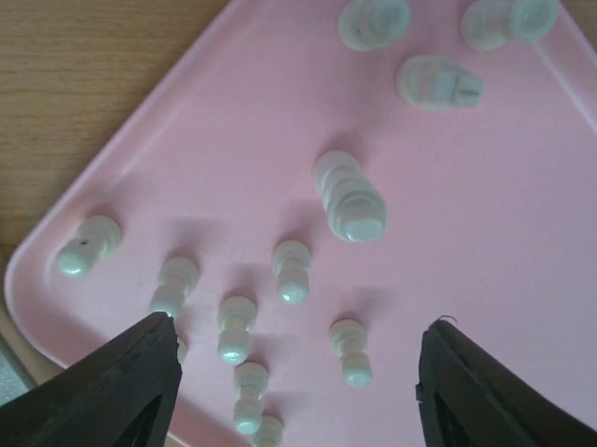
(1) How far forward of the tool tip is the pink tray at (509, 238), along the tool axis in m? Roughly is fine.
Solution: About 0.07 m.
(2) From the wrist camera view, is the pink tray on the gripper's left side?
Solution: No.
